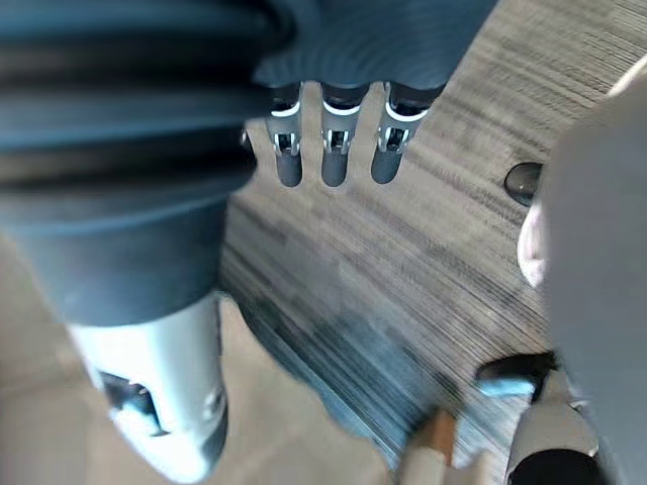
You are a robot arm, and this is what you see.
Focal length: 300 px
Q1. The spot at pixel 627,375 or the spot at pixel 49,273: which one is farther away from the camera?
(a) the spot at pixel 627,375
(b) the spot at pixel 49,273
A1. (a) the spot at pixel 627,375

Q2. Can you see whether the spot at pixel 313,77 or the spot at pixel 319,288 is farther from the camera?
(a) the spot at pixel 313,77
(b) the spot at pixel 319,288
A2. (b) the spot at pixel 319,288

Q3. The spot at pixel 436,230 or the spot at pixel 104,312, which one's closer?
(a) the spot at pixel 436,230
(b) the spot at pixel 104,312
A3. (b) the spot at pixel 104,312

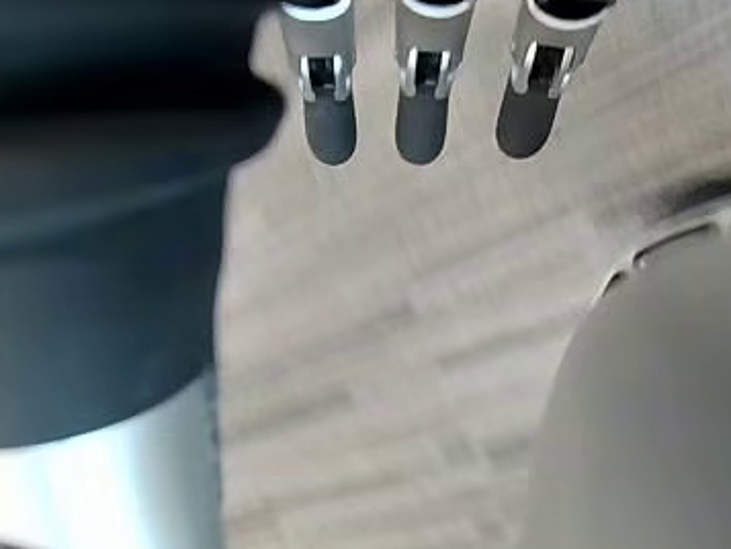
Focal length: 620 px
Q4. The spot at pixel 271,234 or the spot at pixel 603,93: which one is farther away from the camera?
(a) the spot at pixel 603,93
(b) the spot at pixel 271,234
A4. (b) the spot at pixel 271,234

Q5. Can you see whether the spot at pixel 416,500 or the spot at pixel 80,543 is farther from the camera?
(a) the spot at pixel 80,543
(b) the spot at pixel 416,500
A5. (b) the spot at pixel 416,500

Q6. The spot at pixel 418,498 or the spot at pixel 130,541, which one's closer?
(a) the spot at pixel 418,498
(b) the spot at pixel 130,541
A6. (b) the spot at pixel 130,541

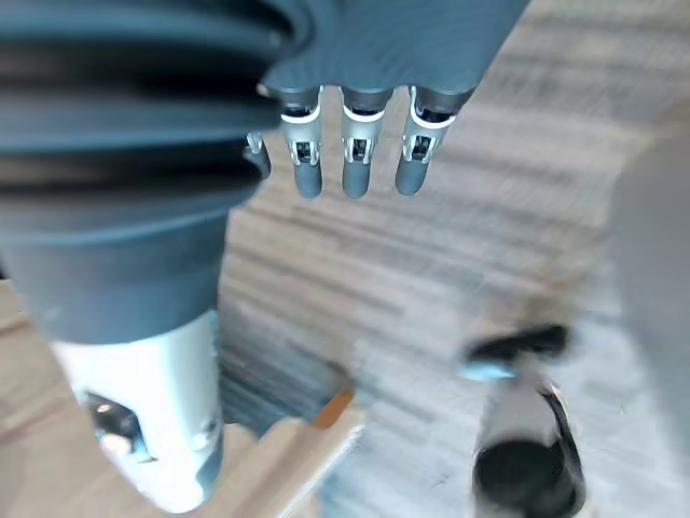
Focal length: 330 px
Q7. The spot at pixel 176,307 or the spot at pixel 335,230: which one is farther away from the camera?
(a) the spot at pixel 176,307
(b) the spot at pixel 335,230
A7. (b) the spot at pixel 335,230

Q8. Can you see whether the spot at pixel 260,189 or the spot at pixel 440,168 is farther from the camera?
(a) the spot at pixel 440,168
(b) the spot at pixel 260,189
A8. (b) the spot at pixel 260,189

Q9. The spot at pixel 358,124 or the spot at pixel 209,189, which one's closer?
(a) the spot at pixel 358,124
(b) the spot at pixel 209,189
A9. (b) the spot at pixel 209,189

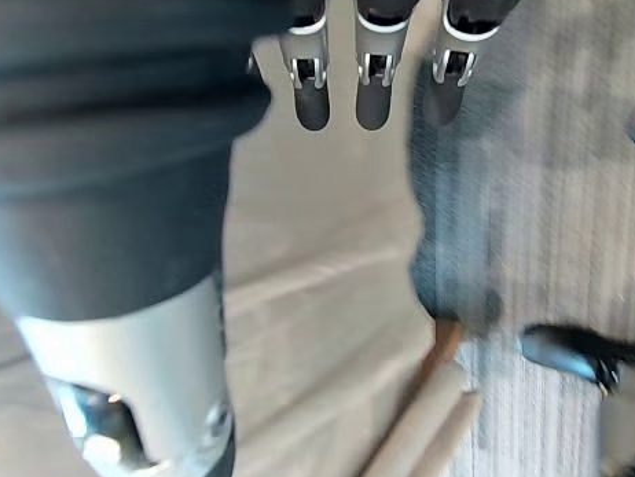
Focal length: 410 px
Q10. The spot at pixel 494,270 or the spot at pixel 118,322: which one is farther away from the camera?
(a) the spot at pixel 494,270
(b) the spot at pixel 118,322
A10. (a) the spot at pixel 494,270

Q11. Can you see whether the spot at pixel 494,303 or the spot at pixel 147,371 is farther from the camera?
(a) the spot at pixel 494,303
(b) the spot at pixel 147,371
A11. (a) the spot at pixel 494,303

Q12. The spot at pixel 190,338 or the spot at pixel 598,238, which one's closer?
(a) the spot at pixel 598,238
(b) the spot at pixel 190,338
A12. (b) the spot at pixel 190,338

